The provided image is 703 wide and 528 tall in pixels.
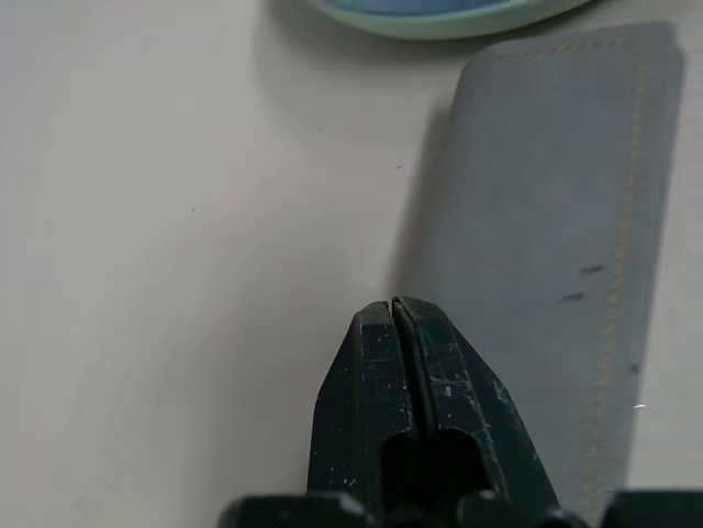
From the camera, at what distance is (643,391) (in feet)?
0.357

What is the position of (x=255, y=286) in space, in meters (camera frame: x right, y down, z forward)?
(-0.036, 0.007, 0.162)

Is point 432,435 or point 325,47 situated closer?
point 432,435

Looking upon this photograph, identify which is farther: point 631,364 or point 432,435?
point 631,364

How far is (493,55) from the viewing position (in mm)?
130

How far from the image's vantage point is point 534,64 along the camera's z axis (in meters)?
0.123

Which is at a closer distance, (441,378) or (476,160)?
(441,378)

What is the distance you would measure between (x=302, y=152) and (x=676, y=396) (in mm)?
142

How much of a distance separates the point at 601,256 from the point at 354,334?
67mm

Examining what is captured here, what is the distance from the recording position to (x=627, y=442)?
10.0cm

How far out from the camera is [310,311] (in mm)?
151

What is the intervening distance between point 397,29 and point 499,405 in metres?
0.132

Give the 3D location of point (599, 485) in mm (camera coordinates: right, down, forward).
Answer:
(53, 47, 93)

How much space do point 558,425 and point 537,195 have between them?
56 millimetres

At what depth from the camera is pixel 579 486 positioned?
0.092m

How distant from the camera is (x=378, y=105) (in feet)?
0.532

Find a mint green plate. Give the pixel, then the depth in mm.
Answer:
(438, 21), 139 mm

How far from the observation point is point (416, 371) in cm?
6.9
